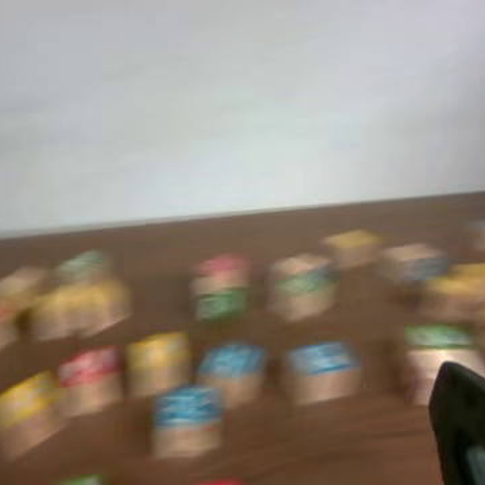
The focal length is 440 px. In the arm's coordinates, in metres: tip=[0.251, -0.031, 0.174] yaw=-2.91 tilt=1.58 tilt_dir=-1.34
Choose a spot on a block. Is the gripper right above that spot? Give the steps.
Block: at (186, 433)
Where the gripper would land: below the image
Offset right in the image ≈ -0.001 m
Offset up in the image ≈ 0.133 m
Image right, in the arm's axes = (cos(yaw), sin(yaw)) = (cos(-2.91), sin(-2.91)) = (-0.973, -0.230)
Image up, in the arm's axes = (-sin(yaw), cos(yaw)) = (0.230, -0.973)
Move = offset right · image right + offset up · image up = -0.001 · (-0.973, -0.230) + 0.133 · (0.230, -0.973) = (0.032, -0.129) m
Goal = tip + move = (0.251, -0.031) + (0.032, -0.129) = (0.283, -0.160) m
Distance to move = √(0.032² + (-0.129)²) = 0.133 m
Lined up (within 0.02 m)? 0.133 ≥ 0.02, so no
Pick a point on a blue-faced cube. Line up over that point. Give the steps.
Blue-faced cube: at (232, 365)
Where the gripper would land: below the image
Offset right in the image ≈ 0.034 m
Offset up in the image ≈ 0.187 m
Image right, in the arm's axes = (cos(yaw), sin(yaw)) = (cos(-2.91), sin(-2.91)) = (-0.973, -0.230)
Image up, in the arm's axes = (-sin(yaw), cos(yaw)) = (0.230, -0.973)
Move = offset right · image right + offset up · image up = 0.034 · (-0.973, -0.230) + 0.187 · (0.230, -0.973) = (0.010, -0.190) m
Goal = tip + move = (0.251, -0.031) + (0.010, -0.190) = (0.261, -0.221) m
Distance to move = √(0.010² + (-0.190)²) = 0.190 m
Lined up before the move (within 0.02 m)? 0.190 ≥ 0.02, so no
